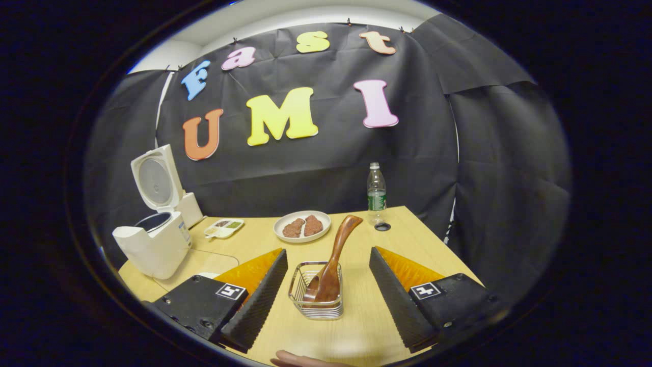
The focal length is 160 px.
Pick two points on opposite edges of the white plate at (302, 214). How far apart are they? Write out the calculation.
Real size ≈ 20.2 cm
Edges: (274, 231), (330, 222)
Apparent size = sqrt((330 - 274)^2 + (231 - 222)^2) = 57 px
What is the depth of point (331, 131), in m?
0.719
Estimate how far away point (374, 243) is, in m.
0.435
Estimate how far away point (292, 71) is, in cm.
64.3
